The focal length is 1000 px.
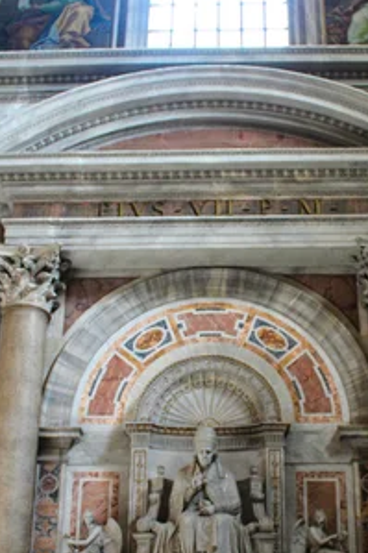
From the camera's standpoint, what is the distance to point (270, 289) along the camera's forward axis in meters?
12.2

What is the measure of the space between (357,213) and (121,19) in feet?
16.0

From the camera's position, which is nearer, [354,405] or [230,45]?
[354,405]

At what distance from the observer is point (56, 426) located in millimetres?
11479

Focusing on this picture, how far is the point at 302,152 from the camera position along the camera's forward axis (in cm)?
1202

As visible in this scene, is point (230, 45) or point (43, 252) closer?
point (43, 252)

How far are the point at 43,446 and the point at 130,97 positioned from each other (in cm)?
447

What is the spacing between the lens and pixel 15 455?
10.7m

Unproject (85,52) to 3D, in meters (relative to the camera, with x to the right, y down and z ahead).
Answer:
(-1.30, -2.98, 13.60)

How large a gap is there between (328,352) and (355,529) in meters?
2.18

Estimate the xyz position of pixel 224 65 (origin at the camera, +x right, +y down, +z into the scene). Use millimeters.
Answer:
(515, -2631, 12673)

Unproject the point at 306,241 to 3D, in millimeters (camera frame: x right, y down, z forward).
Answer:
(1445, -413, 11784)

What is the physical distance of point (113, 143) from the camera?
12.8 m

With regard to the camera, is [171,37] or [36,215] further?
[171,37]

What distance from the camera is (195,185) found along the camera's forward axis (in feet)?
39.7

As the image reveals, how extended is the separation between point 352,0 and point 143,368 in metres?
6.32

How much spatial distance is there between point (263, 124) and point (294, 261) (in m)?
1.88

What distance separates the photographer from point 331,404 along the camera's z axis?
11500 mm

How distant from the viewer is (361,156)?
11932mm

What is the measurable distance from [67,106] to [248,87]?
2.26 m

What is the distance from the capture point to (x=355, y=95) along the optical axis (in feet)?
40.4
